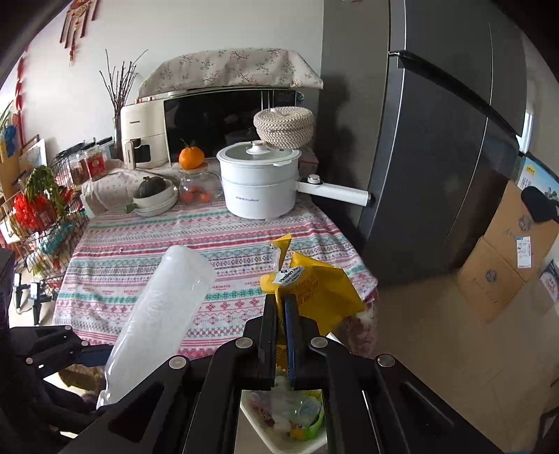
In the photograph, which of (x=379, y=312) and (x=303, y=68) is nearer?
(x=303, y=68)

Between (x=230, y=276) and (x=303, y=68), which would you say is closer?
(x=230, y=276)

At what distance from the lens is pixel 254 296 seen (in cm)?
41.2

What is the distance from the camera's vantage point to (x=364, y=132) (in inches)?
20.93

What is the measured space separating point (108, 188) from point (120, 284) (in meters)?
0.547

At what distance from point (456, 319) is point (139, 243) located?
1228 mm

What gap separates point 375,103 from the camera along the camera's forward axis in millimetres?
447

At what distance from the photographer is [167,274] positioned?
0.485ft

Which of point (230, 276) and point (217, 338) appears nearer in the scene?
point (217, 338)

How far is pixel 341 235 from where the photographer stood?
57.0 cm

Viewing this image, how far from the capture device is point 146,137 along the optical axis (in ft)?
2.114

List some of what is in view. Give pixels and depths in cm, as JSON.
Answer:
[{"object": "woven lidded basket", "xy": [283, 126], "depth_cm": 49.2}, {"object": "yellow snack bag", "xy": [314, 290], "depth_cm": 14.1}, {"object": "patterned tablecloth table", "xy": [233, 256], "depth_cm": 49.8}, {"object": "white electric pot", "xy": [260, 185], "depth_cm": 52.4}, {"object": "dark fridge", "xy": [437, 140], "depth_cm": 41.5}, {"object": "white trash bin", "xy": [280, 419], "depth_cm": 39.1}]

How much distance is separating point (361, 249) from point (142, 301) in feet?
2.043

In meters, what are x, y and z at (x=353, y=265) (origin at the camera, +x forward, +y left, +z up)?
(0.467, -0.164, -0.044)

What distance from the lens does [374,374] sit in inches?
2.60

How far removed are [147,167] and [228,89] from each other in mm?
454

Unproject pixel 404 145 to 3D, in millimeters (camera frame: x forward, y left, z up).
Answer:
(422, -302, 247)

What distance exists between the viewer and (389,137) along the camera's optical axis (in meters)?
0.431
